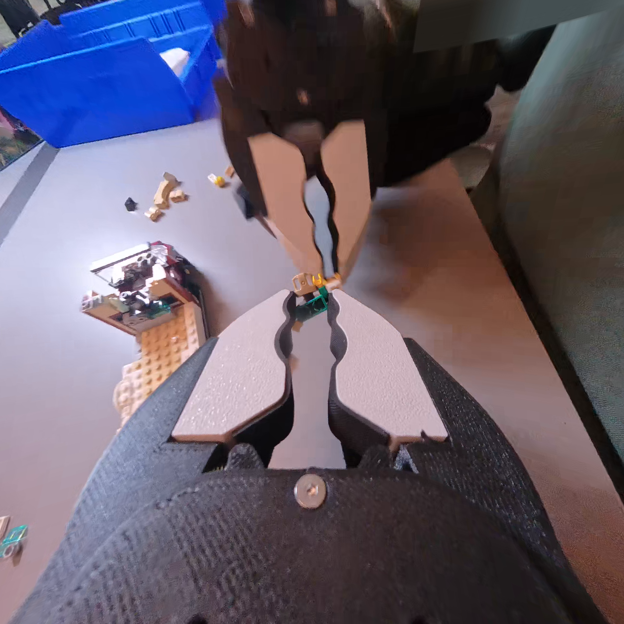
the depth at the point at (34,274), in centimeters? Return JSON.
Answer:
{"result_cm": 30.5}
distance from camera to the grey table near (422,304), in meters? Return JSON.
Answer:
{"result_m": 0.206}
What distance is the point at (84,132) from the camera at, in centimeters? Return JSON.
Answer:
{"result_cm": 42.0}
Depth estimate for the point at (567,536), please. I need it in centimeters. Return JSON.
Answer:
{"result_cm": 13.4}
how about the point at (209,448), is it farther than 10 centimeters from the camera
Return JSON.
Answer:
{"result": false}
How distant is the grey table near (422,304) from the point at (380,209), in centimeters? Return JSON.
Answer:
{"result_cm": 11.0}
